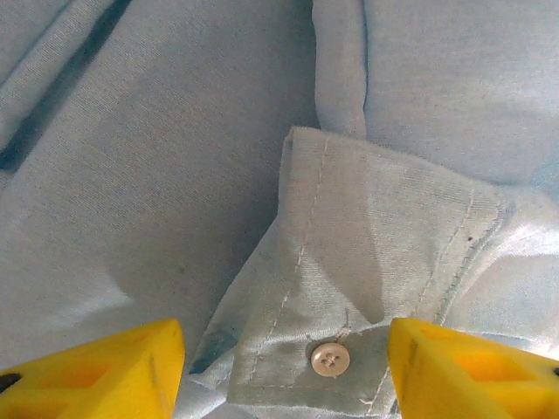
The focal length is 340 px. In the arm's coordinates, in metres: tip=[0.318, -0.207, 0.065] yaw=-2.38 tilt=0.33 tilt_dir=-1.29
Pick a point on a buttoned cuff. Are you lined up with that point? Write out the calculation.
Buttoned cuff: at (366, 253)
Going straight down, the gripper lands at: (285, 336)
Offset right in the picture ≈ 0.020 m
Offset up in the picture ≈ 0.024 m
Picture right, in the arm's axes = (cos(yaw), sin(yaw)) = (cos(-2.38), sin(-2.38)) = (-0.724, -0.690)
Picture up, in the arm's axes = (-sin(yaw), cos(yaw)) = (0.690, -0.724)
Move = offset right × picture right + offset up × picture up = 0.020 × (-0.724, -0.690) + 0.024 × (0.690, -0.724) = (0.002, -0.031) m
Goal = tip + move = (0.318, -0.207) + (0.002, -0.031) = (0.320, -0.238) m
Distance to move = √(0.002² + (-0.031)²) = 0.031 m
Lined up (within 0.02 m)? 0.031 ≥ 0.02, so no
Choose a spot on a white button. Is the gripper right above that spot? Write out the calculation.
White button: at (330, 359)
Going straight down, the gripper lands at: (285, 336)
Offset right in the picture ≈ 0.012 m
Offset up in the picture ≈ -0.006 m
Picture right, in the arm's axes = (cos(yaw), sin(yaw)) = (cos(-2.38), sin(-2.38)) = (-0.724, -0.690)
Picture up, in the arm's axes = (-sin(yaw), cos(yaw)) = (0.690, -0.724)
Move = offset right × picture right + offset up × picture up = 0.012 × (-0.724, -0.690) + (-0.006) × (0.690, -0.724) = (-0.013, -0.004) m
Goal = tip + move = (0.318, -0.207) + (-0.013, -0.004) = (0.305, -0.211) m
Distance to move = √((-0.013)² + (-0.004)²) = 0.014 m
Lined up (within 0.02 m)? 0.014 < 0.02, so yes
